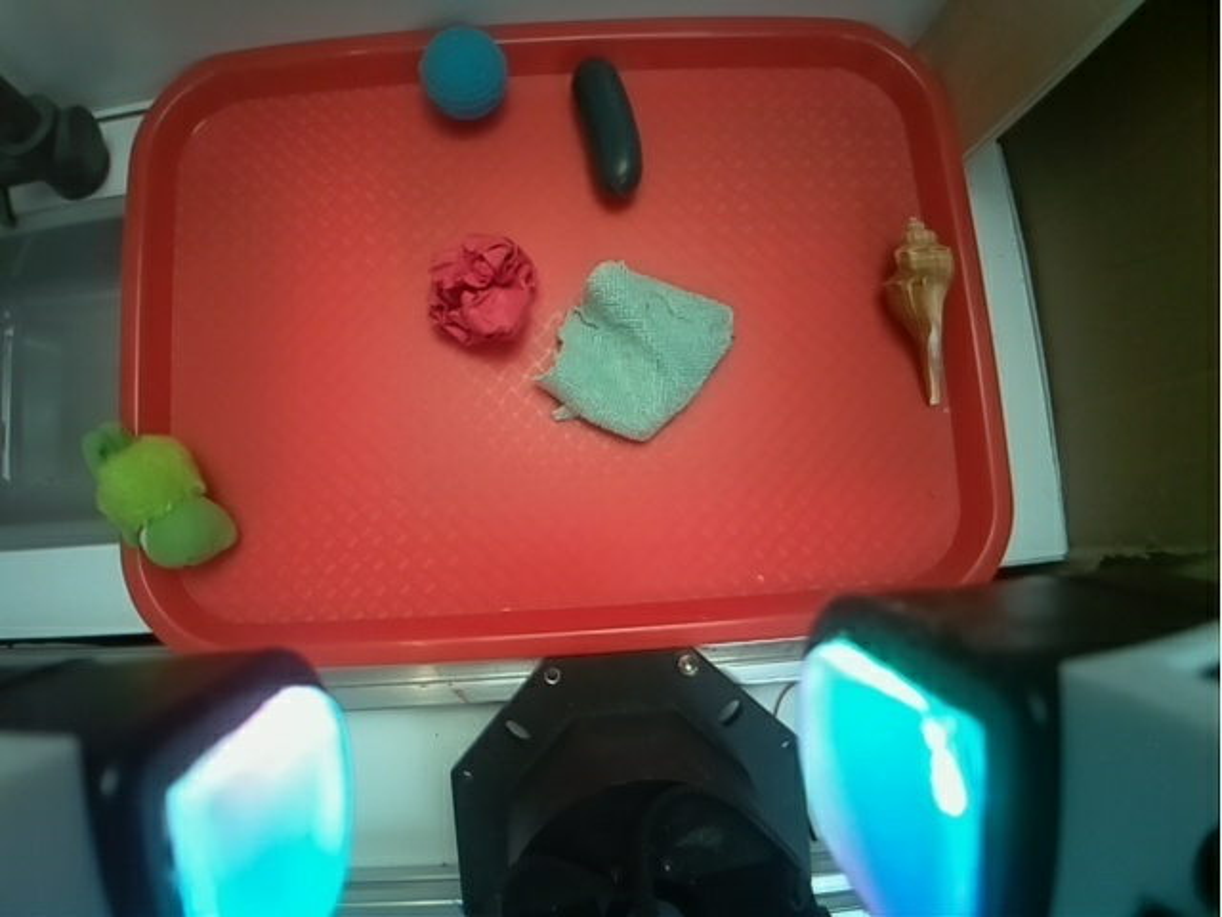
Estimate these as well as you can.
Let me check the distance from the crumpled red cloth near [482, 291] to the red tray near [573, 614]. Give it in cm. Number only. 15.5
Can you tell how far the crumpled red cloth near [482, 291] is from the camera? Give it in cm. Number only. 29.0
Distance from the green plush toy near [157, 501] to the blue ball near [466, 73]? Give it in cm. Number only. 24.4
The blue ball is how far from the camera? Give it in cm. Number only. 29.2
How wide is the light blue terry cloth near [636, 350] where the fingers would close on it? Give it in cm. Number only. 7.2
